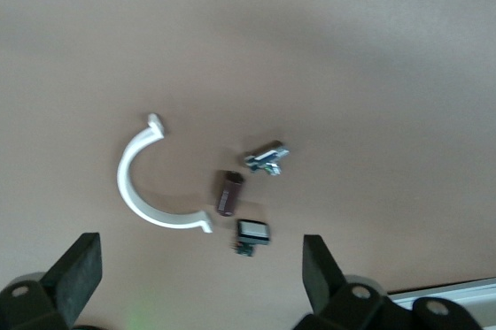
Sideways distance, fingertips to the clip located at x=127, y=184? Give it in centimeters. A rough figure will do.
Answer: 13 cm to the left to line up with the clip located at x=127, y=184.
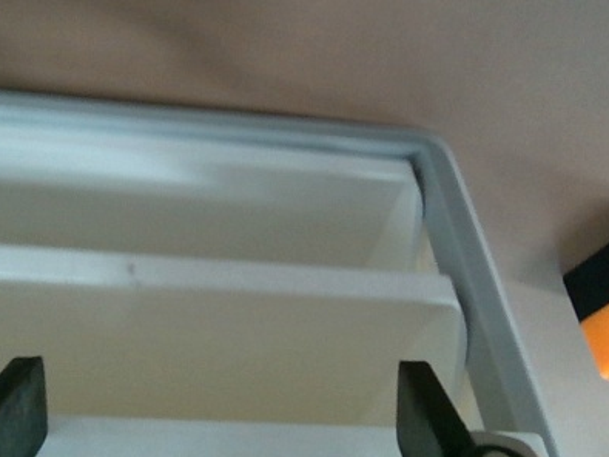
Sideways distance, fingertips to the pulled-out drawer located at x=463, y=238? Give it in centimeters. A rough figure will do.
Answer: 9 cm to the right to line up with the pulled-out drawer located at x=463, y=238.
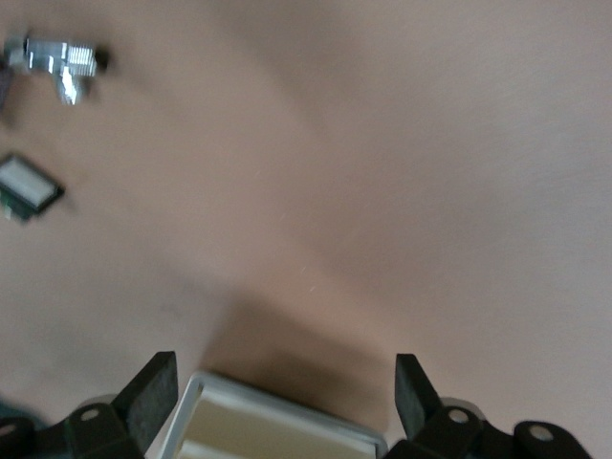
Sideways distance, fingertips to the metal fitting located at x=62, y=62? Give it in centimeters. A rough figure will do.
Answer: 15 cm to the left to line up with the metal fitting located at x=62, y=62.
